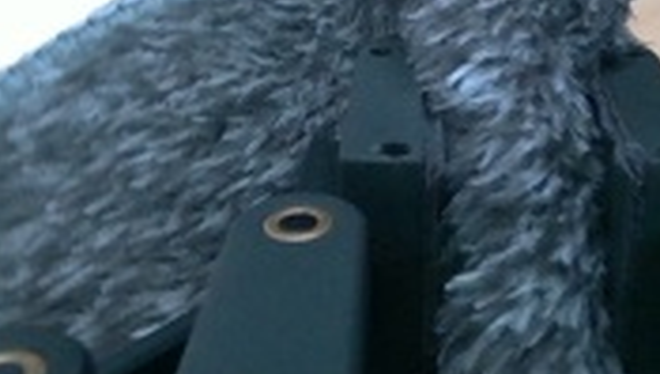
| the grey fuzzy cloth at column 480, row 39 depth | 0.093 m. |
| distance from camera to the spot at column 262, row 304 | 0.068 m. |
| distance the grey fuzzy cloth at column 480, row 39 to the spot at column 556, row 323 | 0.033 m. |
| distance between the spot at column 390, row 338 and the spot at column 258, row 243 | 0.020 m. |
| viewer distance to the spot at column 390, row 338 | 0.087 m. |
| the spot at column 556, row 323 depth | 0.083 m. |
| the spot at column 612, row 334 observed depth | 0.085 m. |
| viewer distance to the spot at column 258, row 243 | 0.076 m. |
